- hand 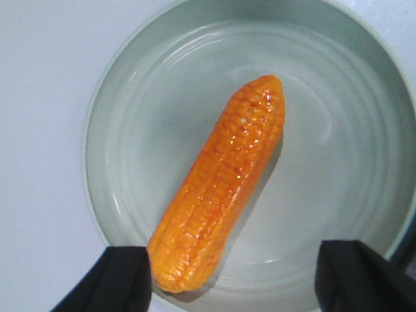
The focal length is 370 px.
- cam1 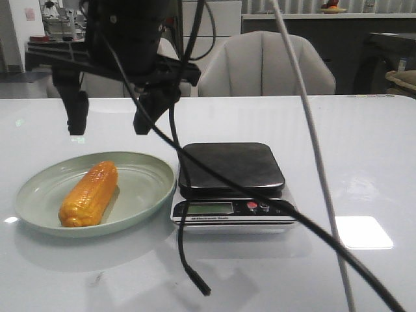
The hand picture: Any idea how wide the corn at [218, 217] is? In reality, the corn at [218, 217] is 1.4 in wide.
